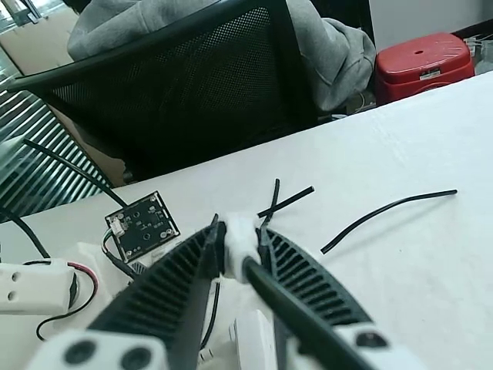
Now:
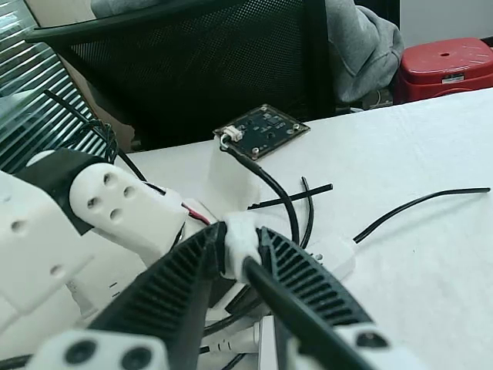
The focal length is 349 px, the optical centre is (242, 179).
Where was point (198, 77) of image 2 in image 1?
[179, 104]
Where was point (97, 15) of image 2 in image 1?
[74, 58]
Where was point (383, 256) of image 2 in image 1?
[372, 259]
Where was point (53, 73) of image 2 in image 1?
[40, 117]
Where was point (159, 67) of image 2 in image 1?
[140, 100]
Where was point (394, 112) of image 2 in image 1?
[370, 116]
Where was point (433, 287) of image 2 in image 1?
[422, 285]
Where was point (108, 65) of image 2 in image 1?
[91, 104]
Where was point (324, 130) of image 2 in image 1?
[306, 141]
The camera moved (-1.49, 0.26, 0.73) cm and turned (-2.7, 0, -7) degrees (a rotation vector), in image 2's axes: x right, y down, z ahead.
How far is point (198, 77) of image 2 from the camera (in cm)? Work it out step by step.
In image 1: (179, 104)
Lens distortion: small
Without the rotation = (179, 104) rotated by (2.7, 0, 7) degrees = (189, 79)
Shift in x = 189 − 198 = -9 px, too small to triangulate
Depth by eye ≈ 54.2 cm
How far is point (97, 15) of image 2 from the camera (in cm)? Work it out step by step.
In image 1: (74, 58)
Lens distortion: small
Without the rotation = (74, 58) rotated by (2.7, 0, 7) degrees = (88, 19)
Shift in x = 88 − 97 = -9 px, too small to triangulate
Depth by eye ≈ 48.8 cm
